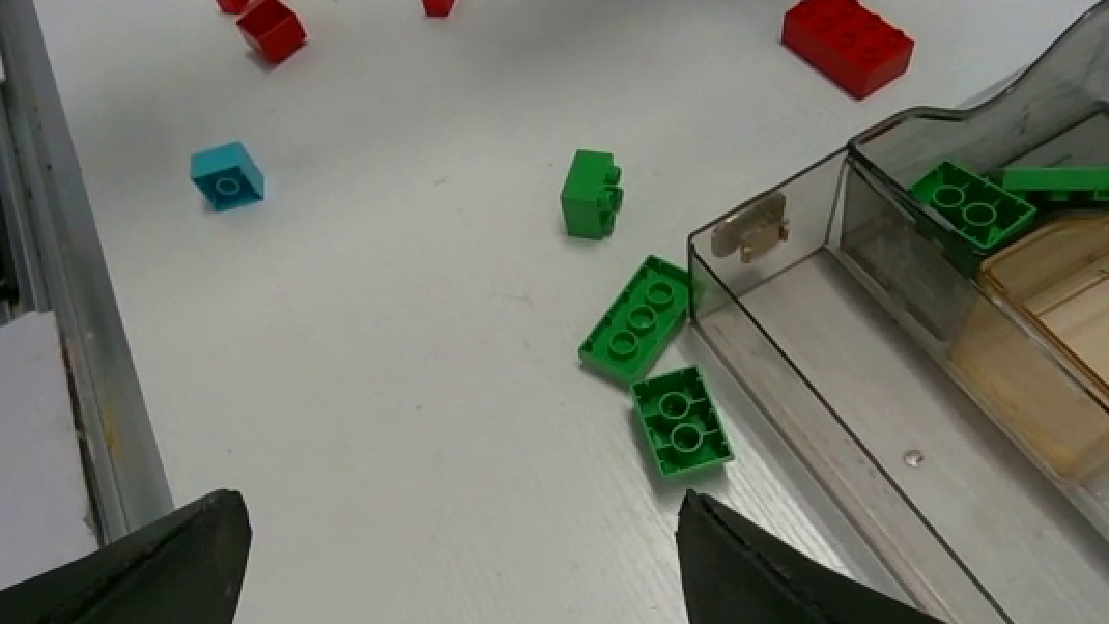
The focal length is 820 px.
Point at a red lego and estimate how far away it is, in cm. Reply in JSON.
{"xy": [848, 42], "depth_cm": 41.9}
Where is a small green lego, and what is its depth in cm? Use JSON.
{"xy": [589, 197], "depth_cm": 40.1}
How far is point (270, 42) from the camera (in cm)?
53.1
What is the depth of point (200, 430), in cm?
43.0
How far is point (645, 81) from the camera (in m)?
0.467
